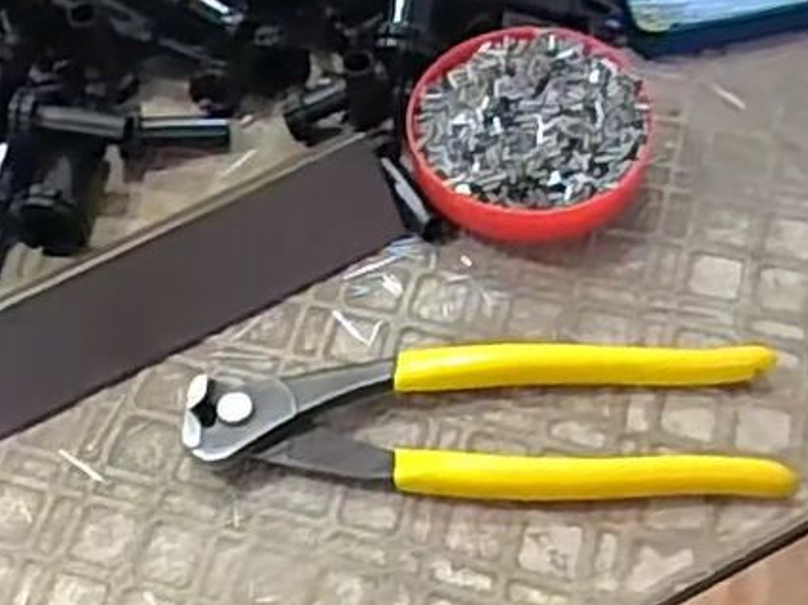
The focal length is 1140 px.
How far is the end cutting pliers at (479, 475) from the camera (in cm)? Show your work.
Edge pixels: (197, 460), (783, 464)
Physical size across the line of sight: about 16.8 cm
Apparent size = sqrt((783 - 197)^2 + (464 - 460)^2) = 586 px
Depth = focal length * physical size / apparent size = 1140 * 16.8 / 586 = 32.7 cm
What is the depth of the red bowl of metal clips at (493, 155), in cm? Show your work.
Edge pixels: (403, 135), (652, 135)
Physical size across the line of sight: about 8.1 cm
Apparent size = 652 - 403 = 249 px
Depth = focal length * physical size / apparent size = 1140 * 8.1 / 249 = 37.1 cm
